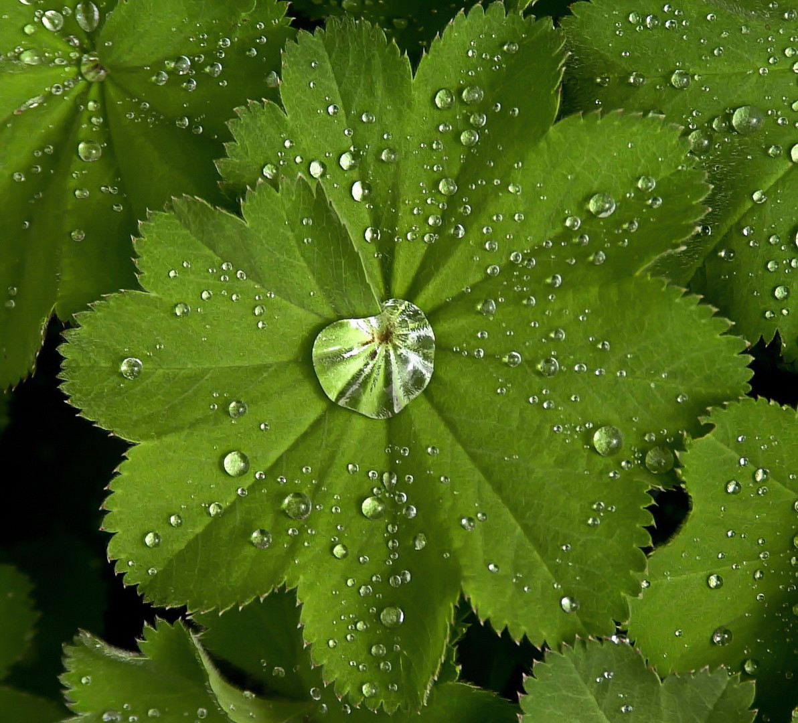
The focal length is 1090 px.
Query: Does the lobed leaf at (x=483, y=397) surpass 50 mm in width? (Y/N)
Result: Y
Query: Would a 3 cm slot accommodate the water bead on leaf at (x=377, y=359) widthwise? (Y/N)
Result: Y
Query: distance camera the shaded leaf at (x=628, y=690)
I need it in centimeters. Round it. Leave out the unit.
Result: 12
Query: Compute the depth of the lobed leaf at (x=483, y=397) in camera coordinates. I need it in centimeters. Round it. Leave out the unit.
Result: 12
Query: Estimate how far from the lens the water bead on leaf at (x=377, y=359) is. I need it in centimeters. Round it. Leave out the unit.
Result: 12
